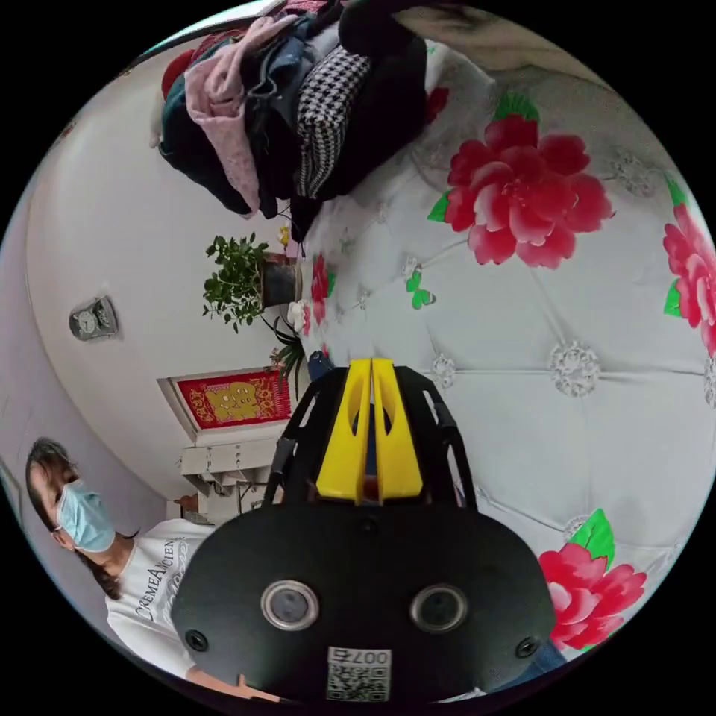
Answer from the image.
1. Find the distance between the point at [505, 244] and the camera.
Depth: 4.1 inches.
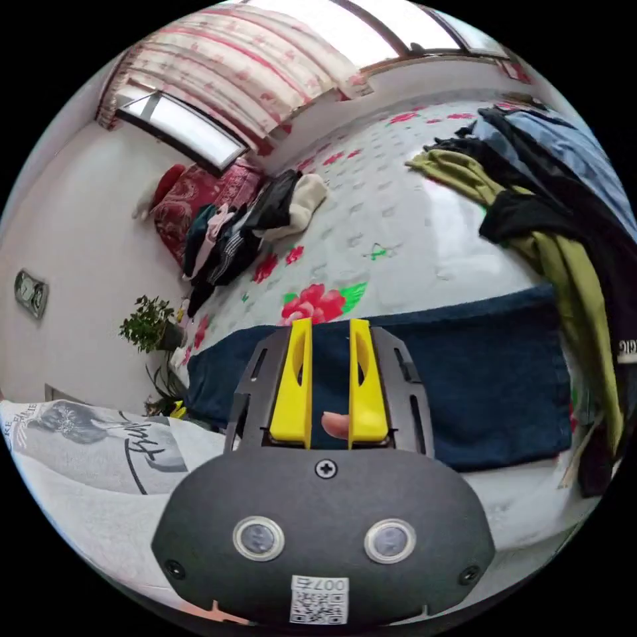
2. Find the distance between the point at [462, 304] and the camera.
Depth: 7.8 inches.
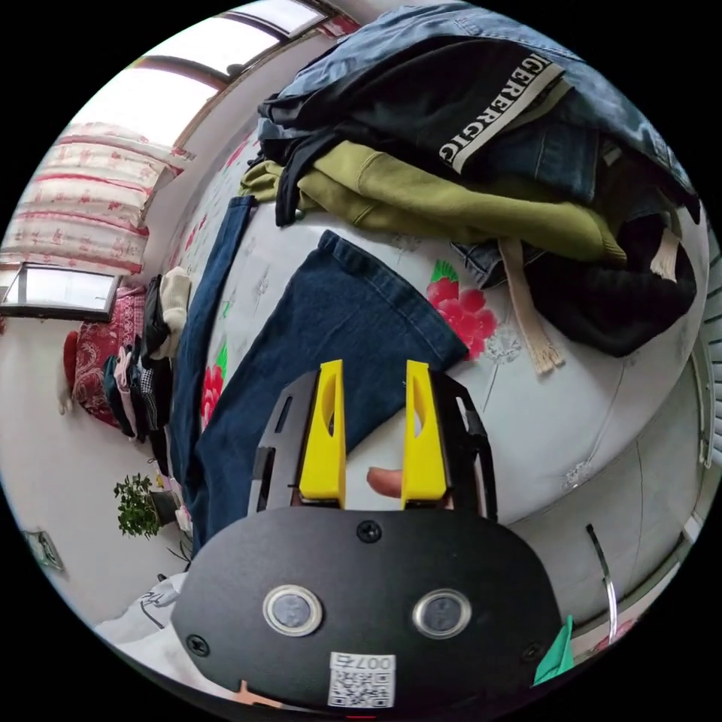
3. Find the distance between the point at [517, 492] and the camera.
Depth: 4.8 inches.
